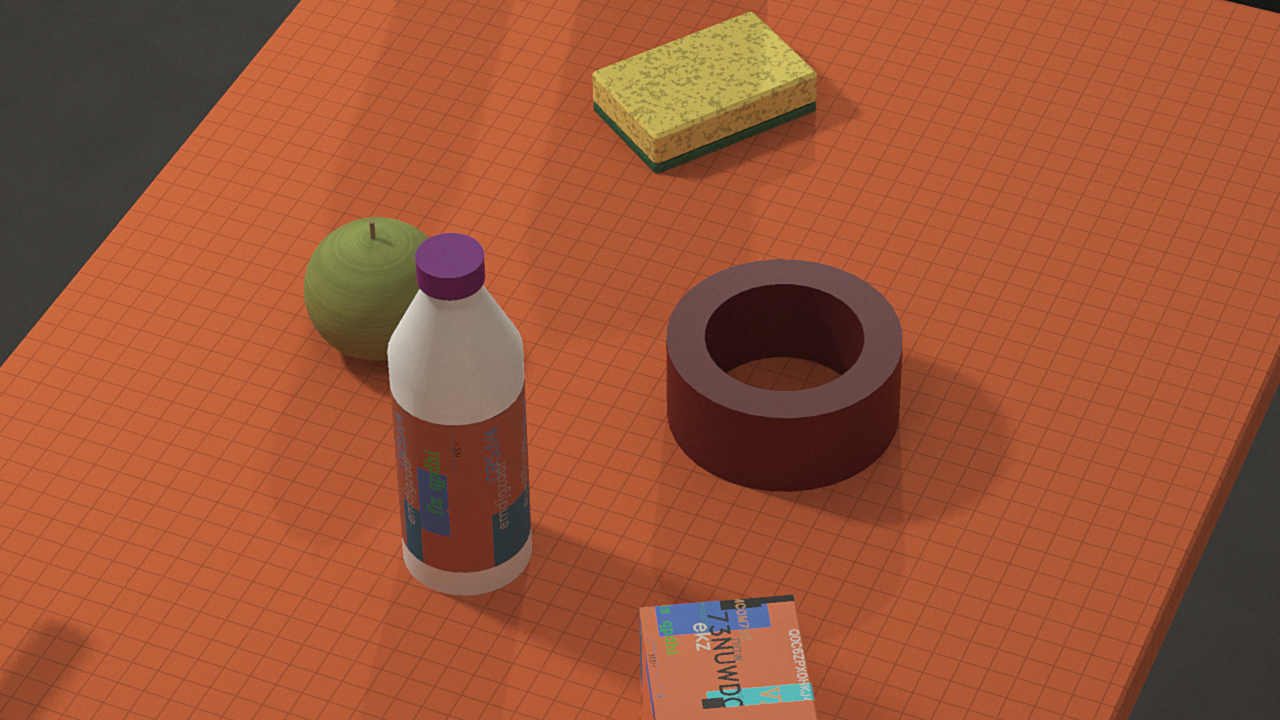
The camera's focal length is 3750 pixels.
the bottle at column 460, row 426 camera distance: 1.7 meters.
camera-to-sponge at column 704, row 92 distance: 2.0 meters.
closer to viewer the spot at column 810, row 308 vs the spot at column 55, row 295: The spot at column 810, row 308.
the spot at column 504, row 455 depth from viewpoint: 1.7 meters.
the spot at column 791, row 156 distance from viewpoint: 2.0 meters.
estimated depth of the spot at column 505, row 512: 1.7 meters.
